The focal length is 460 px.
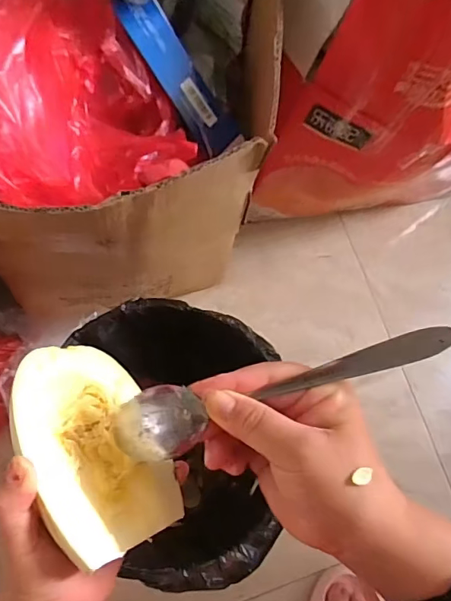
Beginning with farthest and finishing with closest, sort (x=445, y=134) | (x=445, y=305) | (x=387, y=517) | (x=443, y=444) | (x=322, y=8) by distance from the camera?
(x=445, y=305)
(x=443, y=444)
(x=445, y=134)
(x=322, y=8)
(x=387, y=517)

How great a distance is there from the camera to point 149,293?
0.641 metres

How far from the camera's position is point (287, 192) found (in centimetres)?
72.5

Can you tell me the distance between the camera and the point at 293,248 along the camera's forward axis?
0.809 metres

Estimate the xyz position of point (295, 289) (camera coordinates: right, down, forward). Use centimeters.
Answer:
(10.6, -0.4, 77.0)

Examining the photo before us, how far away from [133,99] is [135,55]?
0.123 ft

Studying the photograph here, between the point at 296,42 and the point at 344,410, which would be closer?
the point at 344,410

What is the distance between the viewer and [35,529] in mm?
225

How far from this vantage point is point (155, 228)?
0.484 m

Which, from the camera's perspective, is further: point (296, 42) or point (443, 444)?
point (443, 444)

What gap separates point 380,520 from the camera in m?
0.226

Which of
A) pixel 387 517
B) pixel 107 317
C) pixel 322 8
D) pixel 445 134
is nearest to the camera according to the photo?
pixel 387 517

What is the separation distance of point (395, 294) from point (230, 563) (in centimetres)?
58.7

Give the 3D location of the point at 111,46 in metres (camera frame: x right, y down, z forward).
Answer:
(-0.118, -0.238, 0.515)

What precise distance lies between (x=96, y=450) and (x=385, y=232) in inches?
27.93

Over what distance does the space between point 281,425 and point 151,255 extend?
339 millimetres

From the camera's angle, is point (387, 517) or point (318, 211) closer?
point (387, 517)

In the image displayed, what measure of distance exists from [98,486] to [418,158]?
1.781 ft

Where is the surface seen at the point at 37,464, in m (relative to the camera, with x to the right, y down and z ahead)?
(-0.104, 0.092, 0.231)

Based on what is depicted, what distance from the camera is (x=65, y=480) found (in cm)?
23.7

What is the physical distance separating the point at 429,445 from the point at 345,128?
1.577 feet

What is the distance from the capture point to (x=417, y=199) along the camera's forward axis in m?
0.839

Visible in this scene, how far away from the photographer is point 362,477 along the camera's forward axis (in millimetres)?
225
